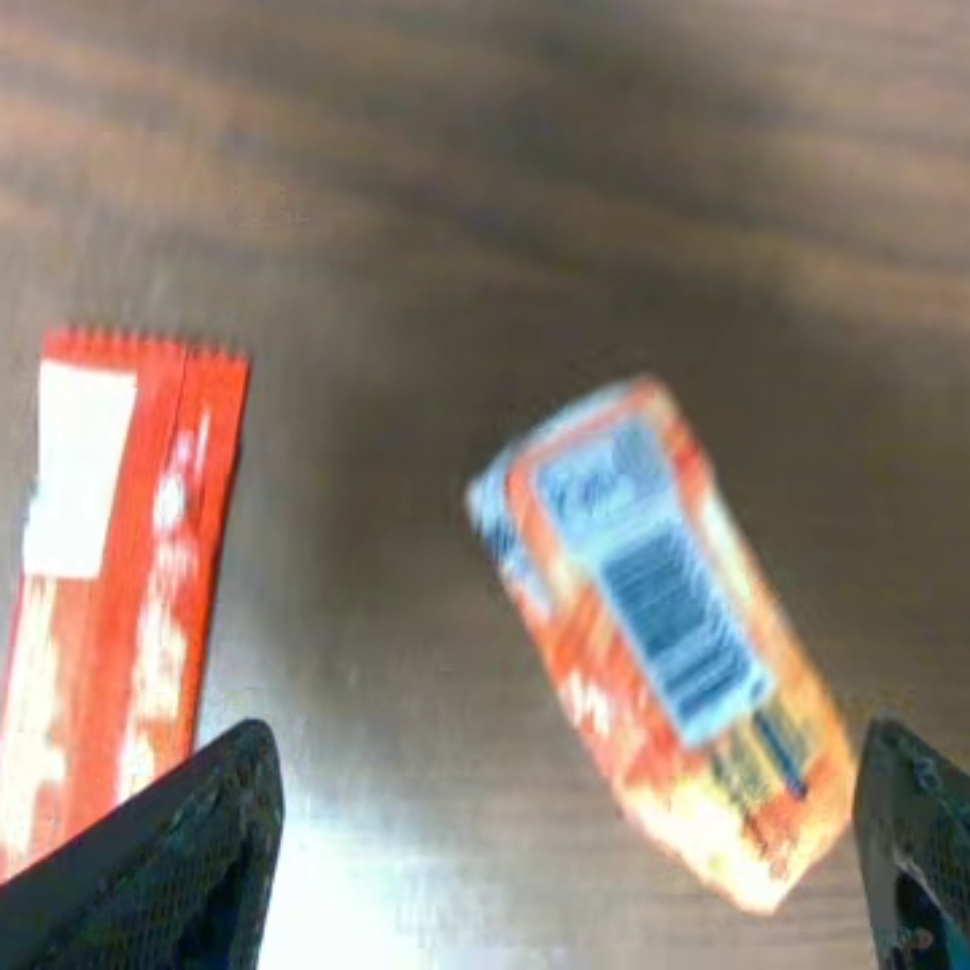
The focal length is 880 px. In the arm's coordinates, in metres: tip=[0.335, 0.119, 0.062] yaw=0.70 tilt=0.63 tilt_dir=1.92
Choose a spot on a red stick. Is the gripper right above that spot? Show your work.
Red stick: pixel (114, 634)
Going straight down, the gripper lands at: (465, 724)
Error right in the image ≈ -0.062 m
Error up in the image ≈ 0.016 m
Image right, in the arm's axes = (cos(yaw), sin(yaw)) = (cos(0.70), sin(0.70)) = (0.765, 0.644)
Image up, in the arm's axes = (-sin(yaw), cos(yaw)) = (-0.644, 0.765)
Move = error right · image right + error up · image up = -0.062 · (0.765, 0.644) + 0.016 · (-0.644, 0.765) = (-0.058, -0.028) m
New position = tip + move = (0.335, 0.119) + (-0.058, -0.028) = (0.277, 0.091) m
Length of the move = √((-0.058)² + (-0.028)²) = 0.064 m
Lined up (within 0.02 m)? 0.064 ≥ 0.02, so no
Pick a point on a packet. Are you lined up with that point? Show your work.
Packet: pixel (674, 642)
Going straight down, the gripper lands at: (465, 724)
Error right in the image ≈ 0.022 m
Error up in the image ≈ 0.017 m
Image right, in the arm's axes = (cos(yaw), sin(yaw)) = (cos(0.70), sin(0.70)) = (0.765, 0.644)
Image up, in the arm's axes = (-sin(yaw), cos(yaw)) = (-0.644, 0.765)
Move = error right · image right + error up · image up = 0.022 · (0.765, 0.644) + 0.017 · (-0.644, 0.765) = (0.006, 0.027) m
New position = tip + move = (0.335, 0.119) + (0.006, 0.027) = (0.341, 0.146) m
Length of the move = √(0.006² + 0.027²) = 0.028 m
Lined up (within 0.02 m)? 0.028 ≥ 0.02, so no
